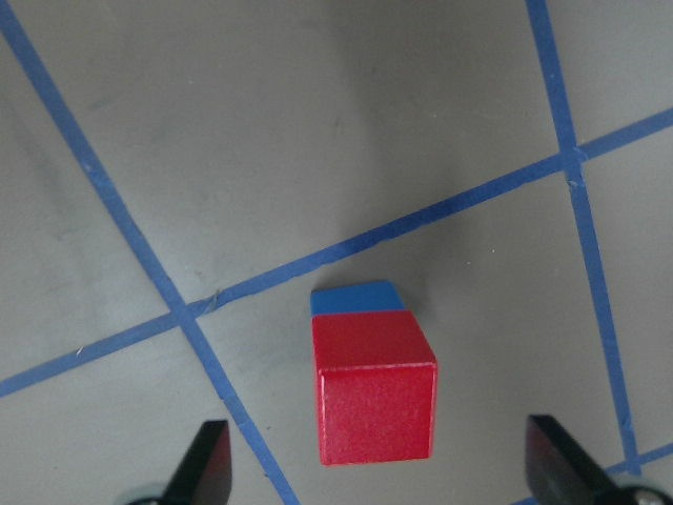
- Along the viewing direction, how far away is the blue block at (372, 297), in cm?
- 27.0 cm
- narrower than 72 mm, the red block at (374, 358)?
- yep
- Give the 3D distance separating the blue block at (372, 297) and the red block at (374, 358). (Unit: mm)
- 72 mm
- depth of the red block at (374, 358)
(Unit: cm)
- 20.1 cm
